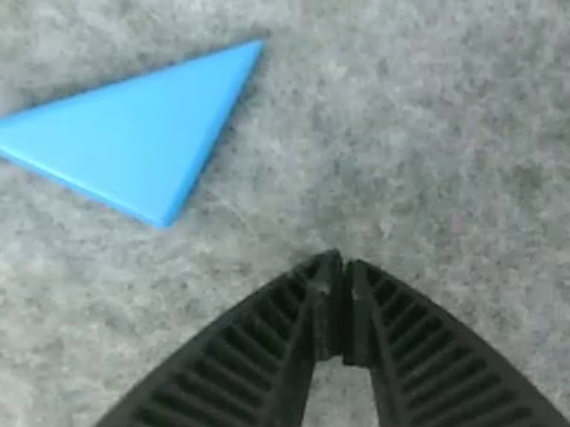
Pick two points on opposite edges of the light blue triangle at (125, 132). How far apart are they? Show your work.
Real span ≈ 2.3 cm
Edge pixels: (110, 83), (153, 225)
Span in pixels = √((153 - 110)² + (225 - 83)²) = 148 px
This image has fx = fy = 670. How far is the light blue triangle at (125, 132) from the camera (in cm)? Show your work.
Distance = focal length × real span / span in pixels = 670 × 2.3 / 148 = 10.4 cm
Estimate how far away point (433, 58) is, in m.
0.118
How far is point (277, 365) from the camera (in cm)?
9.6
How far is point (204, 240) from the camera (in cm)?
11.8
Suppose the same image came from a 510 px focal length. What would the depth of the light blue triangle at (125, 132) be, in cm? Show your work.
Distance = focal length × real span / span in pixels = 510 × 2.3 / 148 = 7.9 cm
